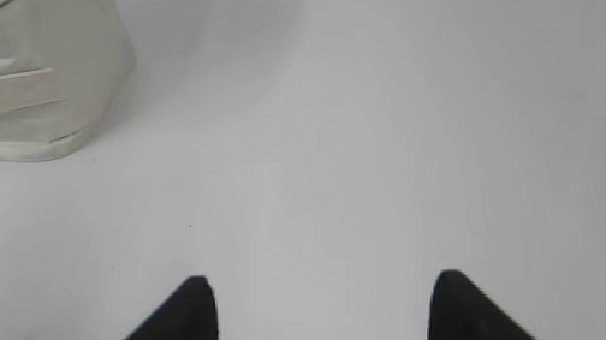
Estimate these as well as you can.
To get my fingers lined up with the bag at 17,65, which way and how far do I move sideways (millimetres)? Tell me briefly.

Estimate: 179 millimeters left.

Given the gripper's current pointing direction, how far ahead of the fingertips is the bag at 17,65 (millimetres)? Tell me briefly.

About 262 millimeters, forward only.

